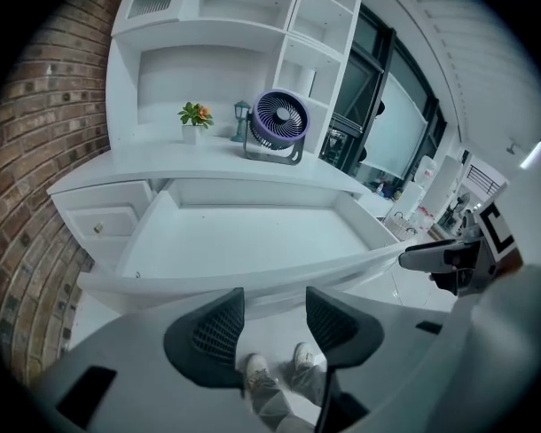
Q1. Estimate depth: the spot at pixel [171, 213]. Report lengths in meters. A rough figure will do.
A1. around 0.28m

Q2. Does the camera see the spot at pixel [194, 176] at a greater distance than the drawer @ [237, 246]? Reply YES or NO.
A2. NO

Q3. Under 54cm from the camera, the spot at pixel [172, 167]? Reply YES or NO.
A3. YES

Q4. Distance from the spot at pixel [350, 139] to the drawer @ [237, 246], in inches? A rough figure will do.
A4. around 70in

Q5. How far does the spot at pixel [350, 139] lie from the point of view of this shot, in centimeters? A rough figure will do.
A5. around 133cm

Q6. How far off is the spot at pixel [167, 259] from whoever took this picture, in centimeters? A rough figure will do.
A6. around 21cm

